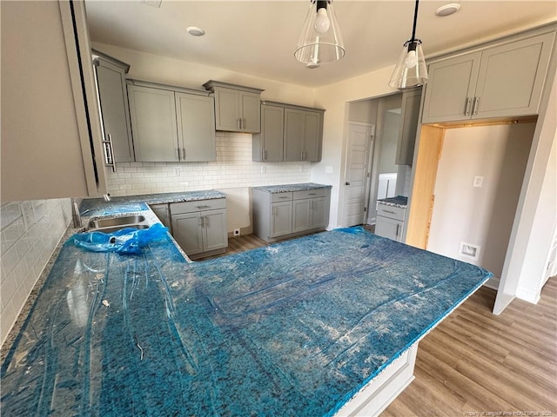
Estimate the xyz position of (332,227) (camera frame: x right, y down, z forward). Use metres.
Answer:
(1.06, 0.37, 4.72)

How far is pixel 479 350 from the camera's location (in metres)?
1.91

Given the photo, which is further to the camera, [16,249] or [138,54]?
[138,54]

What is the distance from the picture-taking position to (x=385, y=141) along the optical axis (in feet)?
17.0

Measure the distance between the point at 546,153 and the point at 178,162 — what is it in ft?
13.3

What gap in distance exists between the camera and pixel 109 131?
2.59 m

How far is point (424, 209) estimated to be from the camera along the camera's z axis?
3115 mm

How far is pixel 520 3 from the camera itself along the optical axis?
195cm

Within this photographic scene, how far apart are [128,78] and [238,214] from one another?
241 centimetres

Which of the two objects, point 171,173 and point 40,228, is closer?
point 40,228

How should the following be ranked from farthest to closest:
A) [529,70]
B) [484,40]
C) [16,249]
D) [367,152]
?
[367,152]
[484,40]
[529,70]
[16,249]

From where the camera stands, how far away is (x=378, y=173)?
5.04 m

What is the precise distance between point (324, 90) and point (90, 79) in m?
4.50

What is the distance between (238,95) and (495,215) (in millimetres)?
3621

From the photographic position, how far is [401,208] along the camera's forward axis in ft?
9.82

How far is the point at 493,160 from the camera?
267cm

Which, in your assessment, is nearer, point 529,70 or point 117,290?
point 117,290

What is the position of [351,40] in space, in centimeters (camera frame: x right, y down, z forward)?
(80, -186, 264)

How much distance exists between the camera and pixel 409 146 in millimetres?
3021

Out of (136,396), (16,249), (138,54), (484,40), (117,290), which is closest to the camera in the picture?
(136,396)

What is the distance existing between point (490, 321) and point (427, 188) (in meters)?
1.56

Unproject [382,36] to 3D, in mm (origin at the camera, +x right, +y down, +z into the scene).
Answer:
(1105, -1835, 2533)

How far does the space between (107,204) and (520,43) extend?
420 centimetres
